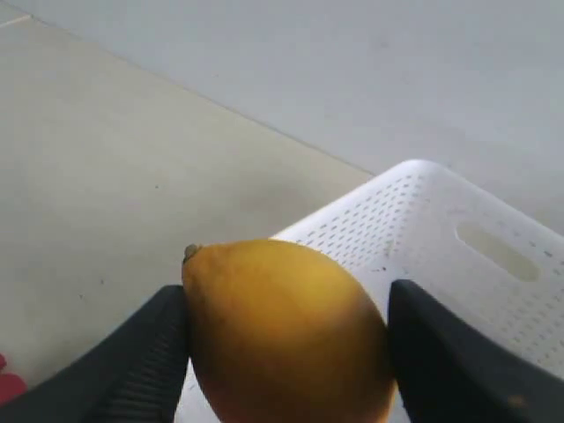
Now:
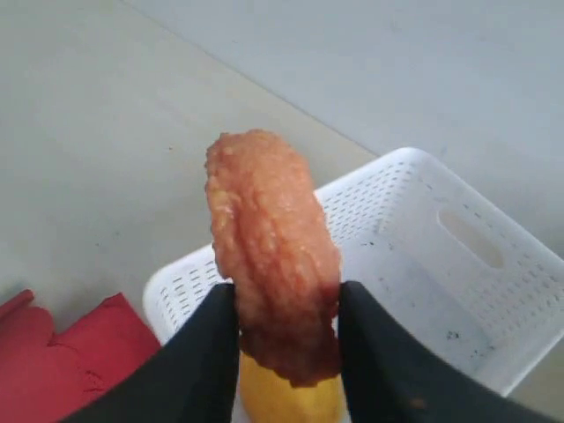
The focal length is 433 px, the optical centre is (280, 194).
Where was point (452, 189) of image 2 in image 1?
[468, 198]
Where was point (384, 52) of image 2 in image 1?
[375, 68]
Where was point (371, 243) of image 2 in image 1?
[383, 268]
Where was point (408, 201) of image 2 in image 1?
[420, 217]
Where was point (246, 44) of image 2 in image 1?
[230, 77]
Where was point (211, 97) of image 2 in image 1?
[197, 132]
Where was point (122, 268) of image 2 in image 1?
[107, 320]
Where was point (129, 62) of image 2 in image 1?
[109, 104]
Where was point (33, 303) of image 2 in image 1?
[5, 370]
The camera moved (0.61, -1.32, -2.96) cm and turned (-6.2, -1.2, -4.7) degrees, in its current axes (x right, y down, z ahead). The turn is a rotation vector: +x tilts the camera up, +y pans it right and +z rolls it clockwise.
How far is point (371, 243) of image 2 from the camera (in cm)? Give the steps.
In image 1: (383, 268)
Lens distortion: small
With the camera's turn undone = (383, 268) rotated by (6.2, 1.2, 4.7) degrees = (387, 229)
Shift in x = 387 - 371 = 16 px
Pixels from centre = 387 - 280 = 107 px
Depth = (focal length × move right - pixels from centre × move ahead) / shift = (433 × 0.61 - 107 × (-2.96)) / 16 = (264.13 - (-316.72)) / 16 = 580.85 / 16 = 36.3 cm
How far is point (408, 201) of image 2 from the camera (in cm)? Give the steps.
In image 1: (420, 217)
Lens distortion: small
With the camera's turn undone = (420, 217) rotated by (6.2, 1.2, 4.7) degrees = (429, 182)
Shift in x = 429 - 408 = 21 px
Pixels from centre = 429 - 280 = 149 px
Depth = (focal length × move right - pixels from centre × move ahead) / shift = (433 × 0.61 - 149 × (-2.96)) / 21 = (264.13 - (-441.04)) / 21 = 705.17 / 21 = 33.6 cm
